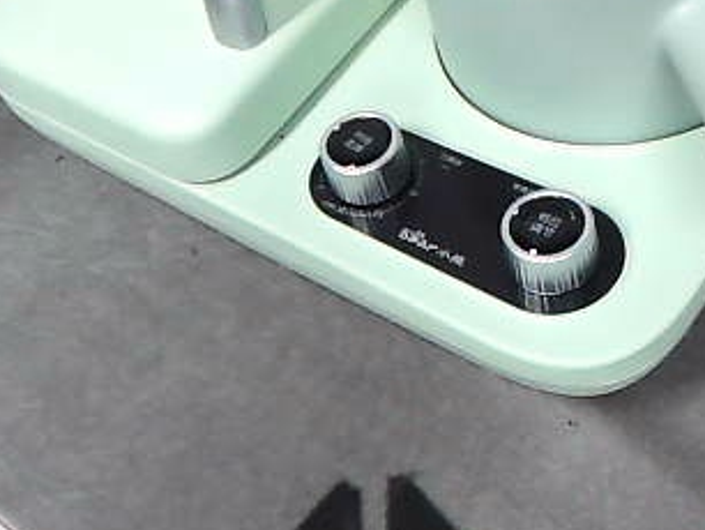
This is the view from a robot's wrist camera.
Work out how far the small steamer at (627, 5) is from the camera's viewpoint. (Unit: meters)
0.342 meters

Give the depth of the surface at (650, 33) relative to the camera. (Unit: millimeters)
349 millimeters

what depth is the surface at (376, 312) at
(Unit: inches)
16.2 inches

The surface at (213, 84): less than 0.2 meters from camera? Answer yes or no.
No

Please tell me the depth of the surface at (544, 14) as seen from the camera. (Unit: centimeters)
35.4 centimeters

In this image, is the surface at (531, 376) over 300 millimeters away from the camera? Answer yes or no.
Yes

